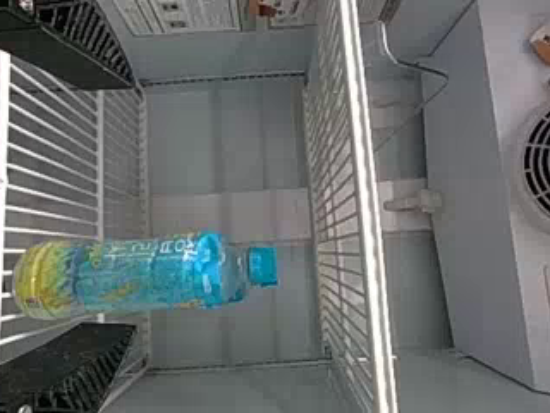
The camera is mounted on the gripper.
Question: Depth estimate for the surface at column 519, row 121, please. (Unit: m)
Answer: 0.420

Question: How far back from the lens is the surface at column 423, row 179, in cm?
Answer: 61.5

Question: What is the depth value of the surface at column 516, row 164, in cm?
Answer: 40.7

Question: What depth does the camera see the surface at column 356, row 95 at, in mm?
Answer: 286

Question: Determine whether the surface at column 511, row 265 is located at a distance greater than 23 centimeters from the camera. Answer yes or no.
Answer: yes

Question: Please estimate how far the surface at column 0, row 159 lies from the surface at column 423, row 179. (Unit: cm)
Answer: 56.3

